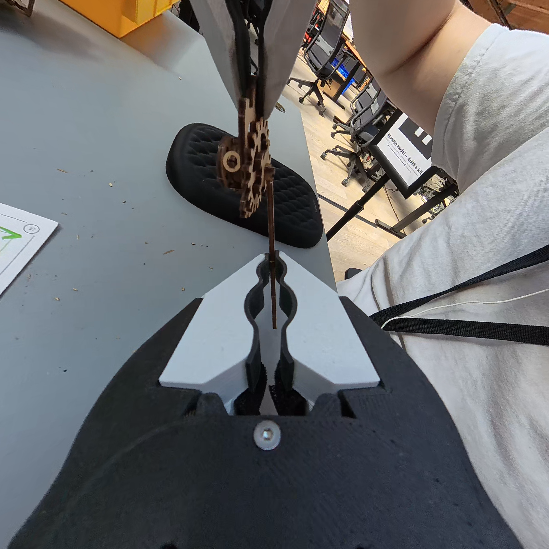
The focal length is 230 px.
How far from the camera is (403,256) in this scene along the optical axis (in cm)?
30.6

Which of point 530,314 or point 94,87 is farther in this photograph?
point 94,87

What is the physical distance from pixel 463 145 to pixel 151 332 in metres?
0.382

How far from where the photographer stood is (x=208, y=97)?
32.9 centimetres

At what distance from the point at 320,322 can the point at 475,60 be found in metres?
0.348

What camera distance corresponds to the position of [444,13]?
239 millimetres

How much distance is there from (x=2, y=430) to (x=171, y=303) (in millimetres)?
86

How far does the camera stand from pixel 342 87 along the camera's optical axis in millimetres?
3803

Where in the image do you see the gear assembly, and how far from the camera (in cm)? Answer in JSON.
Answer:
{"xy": [248, 166], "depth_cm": 9.8}

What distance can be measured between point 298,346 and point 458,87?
0.351 m

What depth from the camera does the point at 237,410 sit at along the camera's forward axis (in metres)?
0.144

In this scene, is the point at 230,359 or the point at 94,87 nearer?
the point at 230,359

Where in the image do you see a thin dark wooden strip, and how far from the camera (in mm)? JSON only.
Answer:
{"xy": [271, 237], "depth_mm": 134}

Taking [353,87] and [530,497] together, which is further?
[353,87]

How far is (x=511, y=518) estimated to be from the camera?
0.563 ft

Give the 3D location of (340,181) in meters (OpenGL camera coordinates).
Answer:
(0.715, 1.001, -2.477)

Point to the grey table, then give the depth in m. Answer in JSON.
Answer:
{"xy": [89, 119], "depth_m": 0.196}

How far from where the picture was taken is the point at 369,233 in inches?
86.50

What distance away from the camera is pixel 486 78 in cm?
24.0

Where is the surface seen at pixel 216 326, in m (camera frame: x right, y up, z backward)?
(-0.021, -0.019, -0.082)
